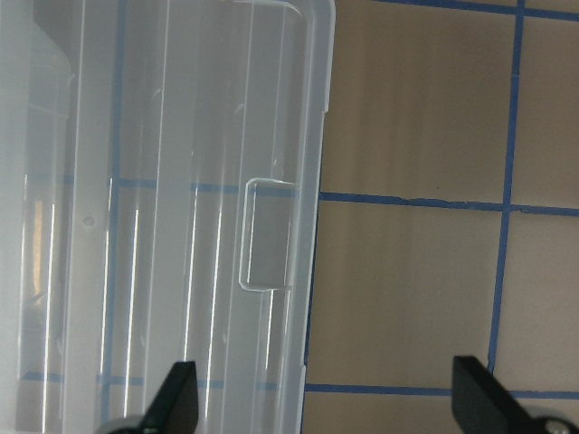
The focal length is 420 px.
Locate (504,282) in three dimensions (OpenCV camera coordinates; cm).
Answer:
(26.8, 8.2, 52.8)

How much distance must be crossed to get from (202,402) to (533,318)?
16.92 inches

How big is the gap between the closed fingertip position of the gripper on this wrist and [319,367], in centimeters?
38.6

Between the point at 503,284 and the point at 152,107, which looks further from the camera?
the point at 503,284

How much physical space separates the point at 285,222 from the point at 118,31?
0.29 meters

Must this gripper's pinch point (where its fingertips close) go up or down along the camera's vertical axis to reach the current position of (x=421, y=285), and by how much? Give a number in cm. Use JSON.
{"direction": "down", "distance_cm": 2.7}

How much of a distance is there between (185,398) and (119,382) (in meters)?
0.44

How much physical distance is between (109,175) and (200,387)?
0.28 meters

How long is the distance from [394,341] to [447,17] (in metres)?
0.40

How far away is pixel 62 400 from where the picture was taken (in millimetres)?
507

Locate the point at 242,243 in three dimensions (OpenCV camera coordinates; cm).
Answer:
(-5.9, 3.2, 50.6)

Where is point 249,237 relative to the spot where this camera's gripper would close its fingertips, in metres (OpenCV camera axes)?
(-0.063, -0.033, 0.346)

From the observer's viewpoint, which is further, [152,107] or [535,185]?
[535,185]

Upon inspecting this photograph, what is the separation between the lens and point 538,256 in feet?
1.73

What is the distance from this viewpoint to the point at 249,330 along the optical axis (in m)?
0.52

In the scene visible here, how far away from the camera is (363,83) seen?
50.0 centimetres

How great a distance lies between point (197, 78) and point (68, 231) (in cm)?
23.5

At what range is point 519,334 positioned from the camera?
0.54 m

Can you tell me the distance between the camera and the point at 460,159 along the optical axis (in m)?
0.51

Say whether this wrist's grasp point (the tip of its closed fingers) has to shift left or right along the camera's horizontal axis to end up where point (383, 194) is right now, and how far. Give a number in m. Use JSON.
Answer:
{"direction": "right", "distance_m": 0.100}

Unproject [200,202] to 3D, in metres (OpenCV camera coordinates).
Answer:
(-0.108, -0.017, 0.500)

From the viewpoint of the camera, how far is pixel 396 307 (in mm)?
523

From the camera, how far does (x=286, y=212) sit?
506mm

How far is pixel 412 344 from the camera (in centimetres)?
52.7

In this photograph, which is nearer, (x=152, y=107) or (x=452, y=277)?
(x=152, y=107)
